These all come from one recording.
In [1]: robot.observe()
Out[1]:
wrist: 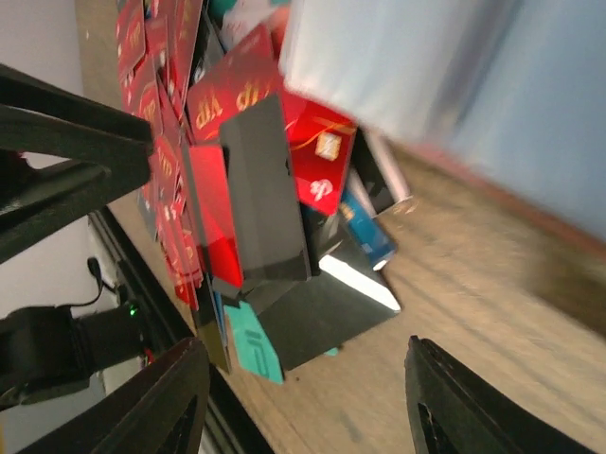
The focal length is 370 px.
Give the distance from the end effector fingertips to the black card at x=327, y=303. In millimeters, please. roughly 72 mm
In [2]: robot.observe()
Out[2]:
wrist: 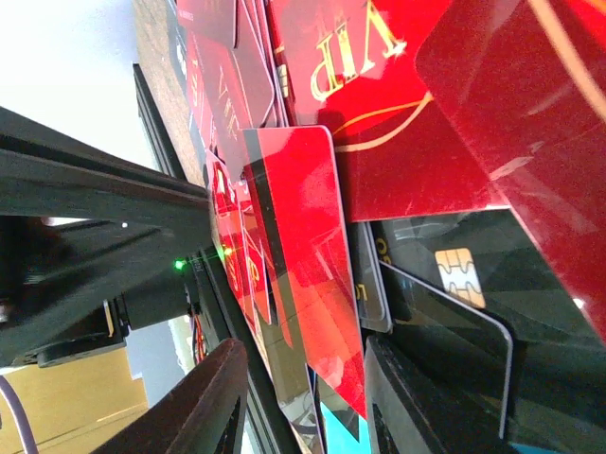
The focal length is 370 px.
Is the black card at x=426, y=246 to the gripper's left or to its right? right
